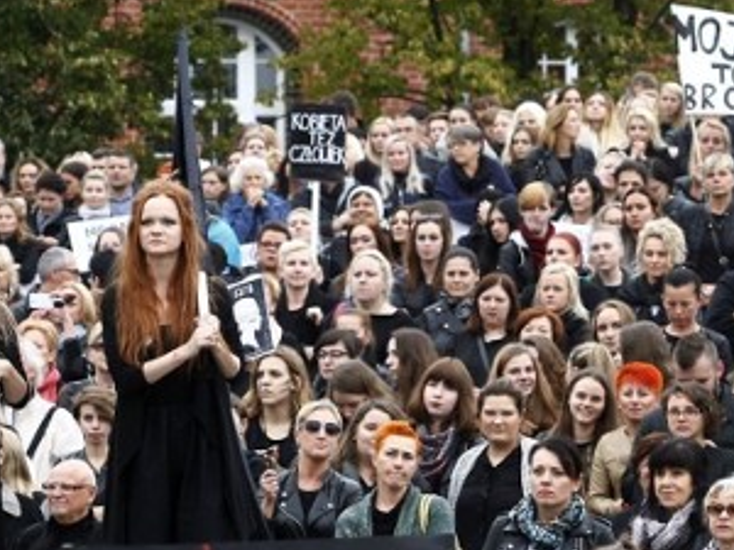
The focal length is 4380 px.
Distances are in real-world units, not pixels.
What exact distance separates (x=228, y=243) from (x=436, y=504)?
7.77m

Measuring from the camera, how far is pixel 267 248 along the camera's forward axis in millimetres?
24175

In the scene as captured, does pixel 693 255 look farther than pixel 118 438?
Yes

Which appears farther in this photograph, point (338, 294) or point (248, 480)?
point (338, 294)

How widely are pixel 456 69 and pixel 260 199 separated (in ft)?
50.3

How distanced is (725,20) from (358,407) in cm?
928

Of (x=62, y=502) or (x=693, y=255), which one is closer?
(x=62, y=502)

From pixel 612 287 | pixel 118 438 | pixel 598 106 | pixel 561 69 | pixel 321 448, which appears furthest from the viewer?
pixel 561 69

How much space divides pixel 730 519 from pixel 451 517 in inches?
58.5

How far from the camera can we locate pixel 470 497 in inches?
729

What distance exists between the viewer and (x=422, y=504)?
17.4m

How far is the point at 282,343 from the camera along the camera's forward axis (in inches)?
890

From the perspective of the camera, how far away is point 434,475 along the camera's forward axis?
63.1 ft

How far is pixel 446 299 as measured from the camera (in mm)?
22296

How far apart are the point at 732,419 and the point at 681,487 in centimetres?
187

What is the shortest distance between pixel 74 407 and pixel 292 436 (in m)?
1.07

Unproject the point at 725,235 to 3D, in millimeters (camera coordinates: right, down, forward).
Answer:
(1991, -217, 24398)

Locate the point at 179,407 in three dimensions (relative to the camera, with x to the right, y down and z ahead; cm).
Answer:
(-62, 44, 1462)

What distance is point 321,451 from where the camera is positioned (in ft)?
59.8

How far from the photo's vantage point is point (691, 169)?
2647 centimetres

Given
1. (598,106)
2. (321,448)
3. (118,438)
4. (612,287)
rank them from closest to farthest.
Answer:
1. (118,438)
2. (321,448)
3. (612,287)
4. (598,106)

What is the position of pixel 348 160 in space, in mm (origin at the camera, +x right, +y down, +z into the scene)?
(-119, -743, 28354)

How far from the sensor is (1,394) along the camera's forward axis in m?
14.8
